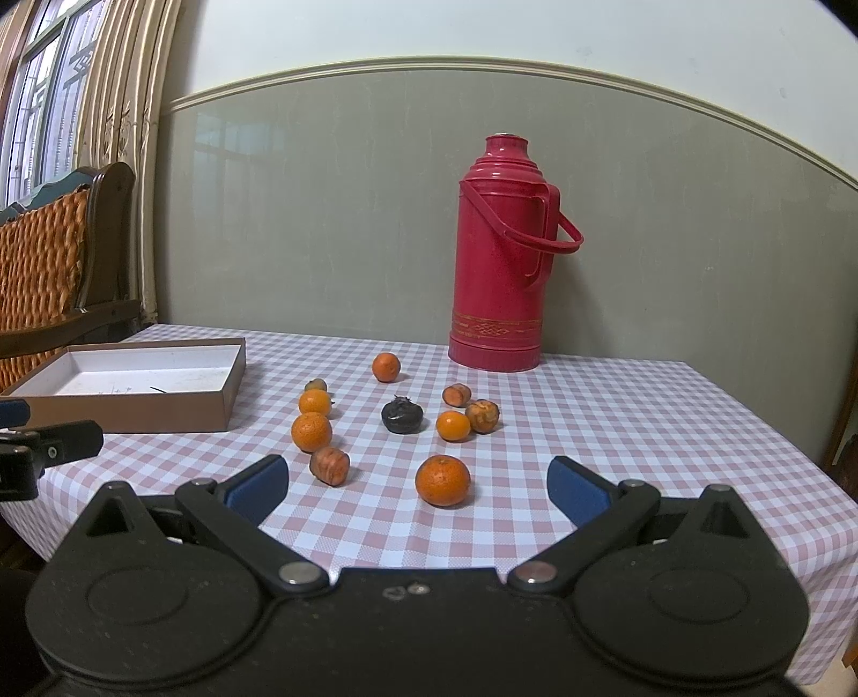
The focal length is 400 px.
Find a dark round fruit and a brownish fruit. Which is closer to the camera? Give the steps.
Dark round fruit: pixel (400, 415), depth ≈ 39.6 cm
Brownish fruit: pixel (328, 463), depth ≈ 30.0 cm
Depths: 30.0 < 39.6
Closer: brownish fruit
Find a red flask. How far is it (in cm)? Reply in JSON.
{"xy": [510, 216], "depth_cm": 52.8}
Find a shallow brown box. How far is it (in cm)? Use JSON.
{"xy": [132, 402], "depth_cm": 32.9}
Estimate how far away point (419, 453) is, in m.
0.366
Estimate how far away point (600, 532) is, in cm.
6.7
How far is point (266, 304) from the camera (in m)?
0.780
